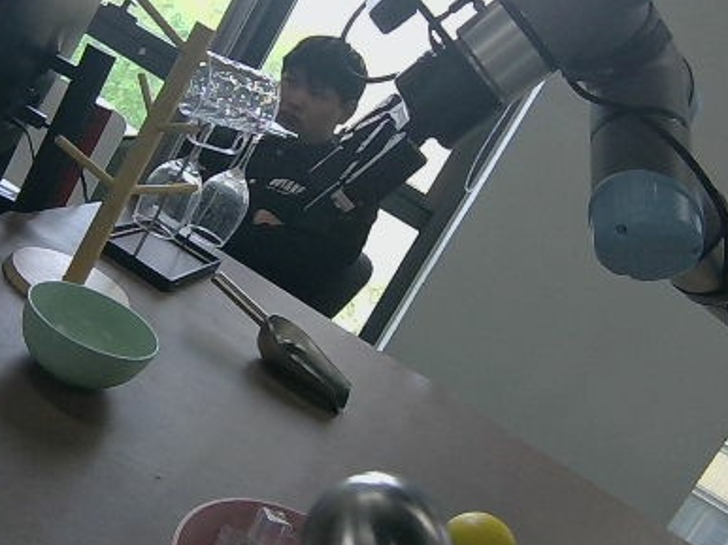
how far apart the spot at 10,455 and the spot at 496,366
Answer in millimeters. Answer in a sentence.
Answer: The spot at 10,455 and the spot at 496,366 are 1945 mm apart.
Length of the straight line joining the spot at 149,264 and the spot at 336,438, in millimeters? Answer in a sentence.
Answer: The 3D distance between the spot at 149,264 and the spot at 336,438 comes to 362 mm.
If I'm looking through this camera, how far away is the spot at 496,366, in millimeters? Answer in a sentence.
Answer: The distance between the lens and the spot at 496,366 is 2499 mm.
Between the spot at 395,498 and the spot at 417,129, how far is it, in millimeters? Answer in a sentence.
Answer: The distance of the spot at 417,129 from the spot at 395,498 is about 608 mm.
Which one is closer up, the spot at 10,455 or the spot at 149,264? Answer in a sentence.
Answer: Between the spot at 10,455 and the spot at 149,264, the one closer to the camera is the spot at 10,455.
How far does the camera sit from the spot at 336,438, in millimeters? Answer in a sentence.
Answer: The distance between the lens and the spot at 336,438 is 1037 mm.
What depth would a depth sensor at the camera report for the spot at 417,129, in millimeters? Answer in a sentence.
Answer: Looking through the camera, the spot at 417,129 is about 738 mm away.
